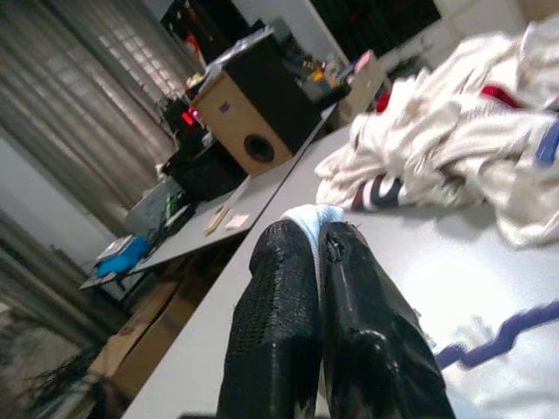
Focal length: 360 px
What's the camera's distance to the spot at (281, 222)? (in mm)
Somewhere near 89 mm.
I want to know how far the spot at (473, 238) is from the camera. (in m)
Around 0.380 m.
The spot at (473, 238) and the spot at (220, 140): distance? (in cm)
That's roughly 94.8 cm.
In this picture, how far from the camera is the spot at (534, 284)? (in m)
Roughly 0.298 m from the viewpoint.
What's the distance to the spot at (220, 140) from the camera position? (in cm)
It's 119.2 cm away.
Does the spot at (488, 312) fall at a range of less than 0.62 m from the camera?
Yes.
